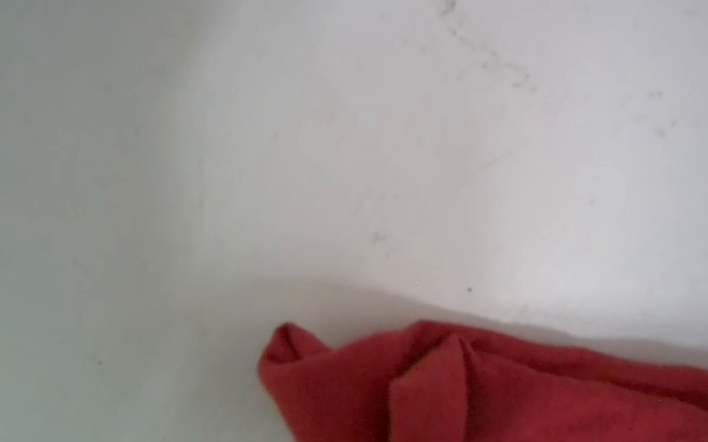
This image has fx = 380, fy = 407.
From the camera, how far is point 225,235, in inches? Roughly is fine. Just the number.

3

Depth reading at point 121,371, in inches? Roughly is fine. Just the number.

3

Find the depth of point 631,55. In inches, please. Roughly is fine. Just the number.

3

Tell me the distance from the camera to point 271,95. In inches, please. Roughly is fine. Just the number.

3

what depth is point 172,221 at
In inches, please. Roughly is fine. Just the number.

3

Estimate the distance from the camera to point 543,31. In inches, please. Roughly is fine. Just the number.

3

